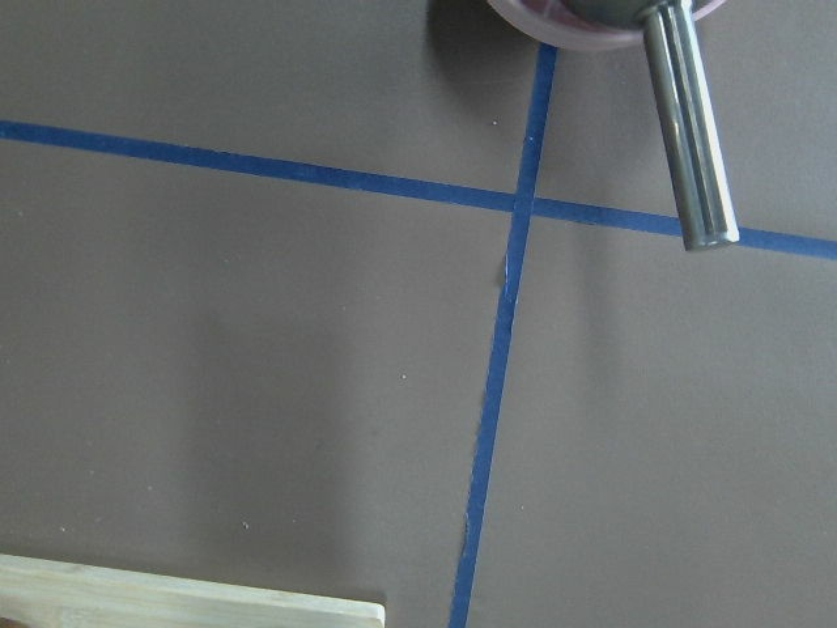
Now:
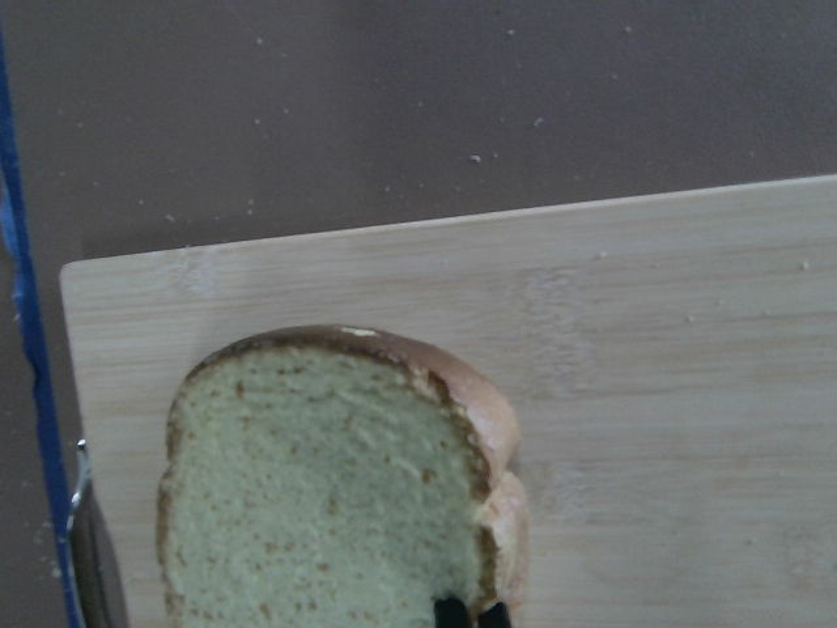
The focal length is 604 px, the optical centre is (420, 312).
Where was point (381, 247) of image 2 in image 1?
out of view
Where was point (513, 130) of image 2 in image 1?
[83, 520]
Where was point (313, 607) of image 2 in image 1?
out of view
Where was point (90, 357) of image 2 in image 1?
out of view
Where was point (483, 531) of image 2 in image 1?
out of view
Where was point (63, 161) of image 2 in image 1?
out of view
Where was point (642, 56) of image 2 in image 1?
[154, 502]
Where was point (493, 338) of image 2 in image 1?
out of view
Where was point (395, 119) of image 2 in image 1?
[21, 497]
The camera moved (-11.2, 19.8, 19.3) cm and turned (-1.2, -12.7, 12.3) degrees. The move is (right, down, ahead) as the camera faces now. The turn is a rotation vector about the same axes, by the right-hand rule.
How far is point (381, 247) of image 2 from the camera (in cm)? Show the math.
Match in image 1: out of view, so can't triangulate
Depth ≈ 18.4 cm
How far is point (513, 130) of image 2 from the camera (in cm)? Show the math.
Match in image 1: (83, 520)
Lens distortion: small
With the camera's turn undone = (83, 520) rotated by (1.2, 12.7, -12.3) degrees = (287, 537)
Disparity in y = 537 - 130 = 407 px
Pixels from centre = 537 - 312 = 225 px
Depth = (focal length · move down - pixels from centre · move ahead) / disparity = (604 · 19.8 - 225 · 19.3) / 407 = (11959.2 - 4342.5) / 407 = 7616.7 / 407 = 18.7 cm
